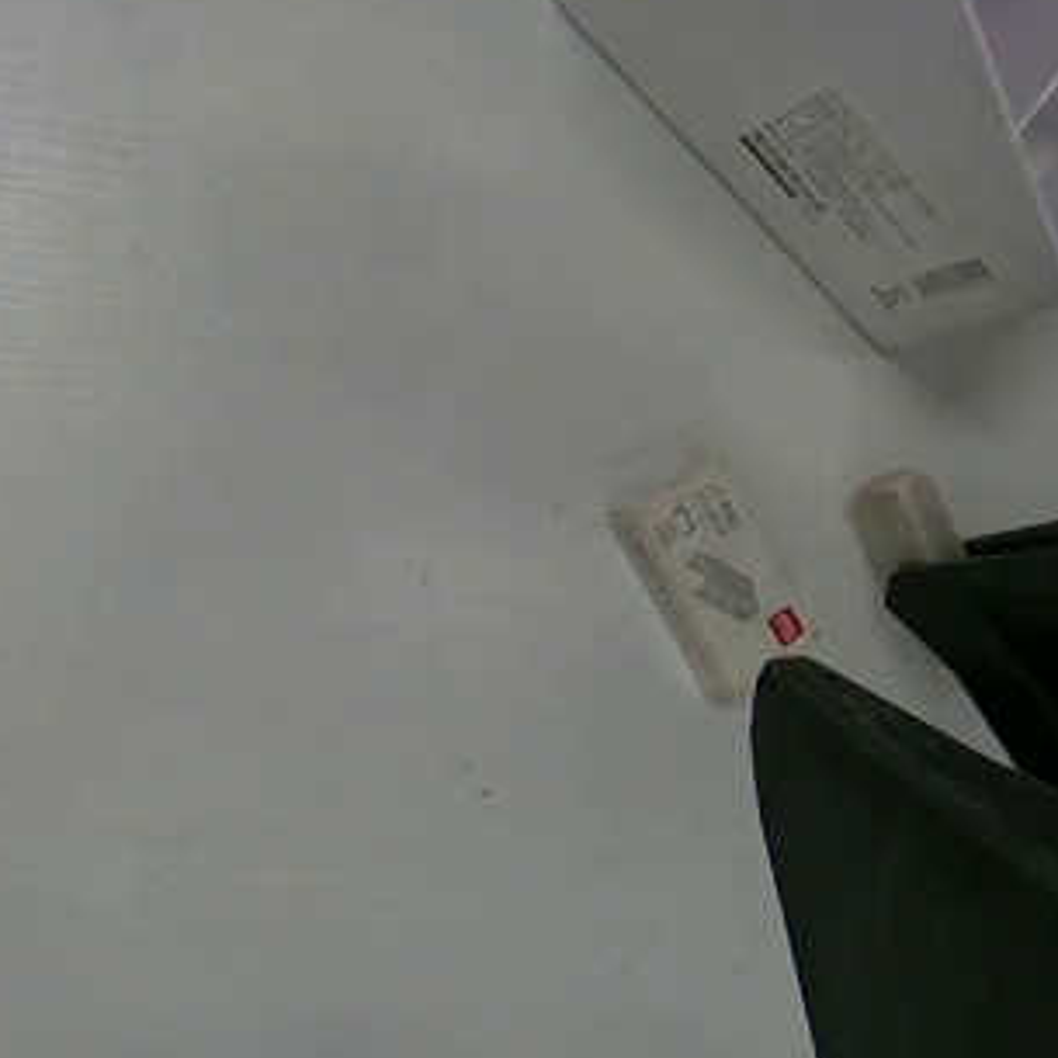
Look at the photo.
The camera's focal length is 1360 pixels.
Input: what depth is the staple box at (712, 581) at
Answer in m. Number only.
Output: 0.336
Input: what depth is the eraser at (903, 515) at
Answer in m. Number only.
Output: 0.349
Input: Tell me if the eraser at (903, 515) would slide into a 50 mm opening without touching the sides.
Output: Yes
